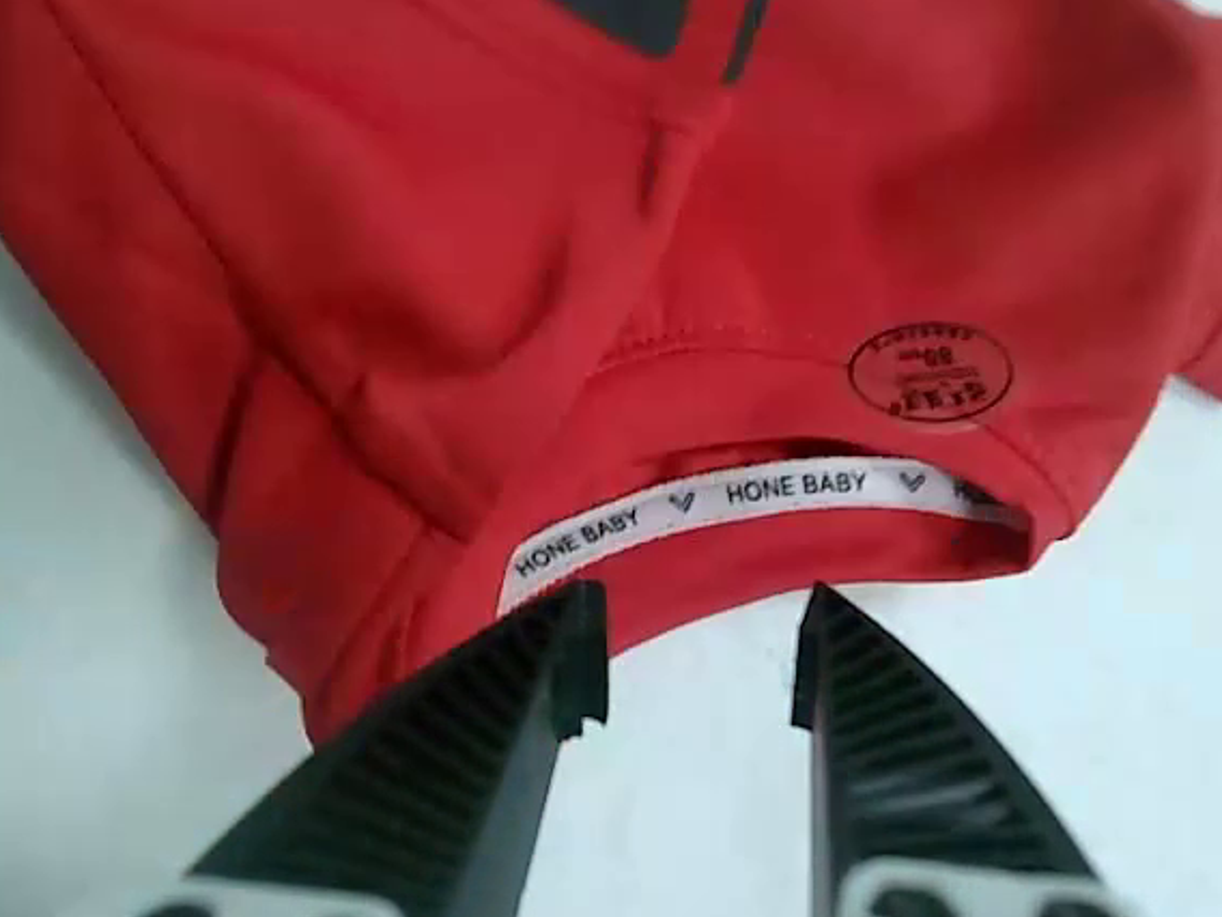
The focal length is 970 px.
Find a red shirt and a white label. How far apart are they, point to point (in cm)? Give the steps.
Red shirt: at (1012, 153), depth ≈ 20.1 cm
White label: at (777, 487), depth ≈ 18.8 cm
Offset across the image ≈ 8.5 cm
Depth offset = 20.1 - 18.8 = 1.3 cm
Straight-line distance = √(offset across the image² + depth offset²) = √(8.5² + 1.3²) = 8.6 cm
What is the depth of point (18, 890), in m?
0.17
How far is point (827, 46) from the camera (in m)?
0.20
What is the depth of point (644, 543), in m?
0.18
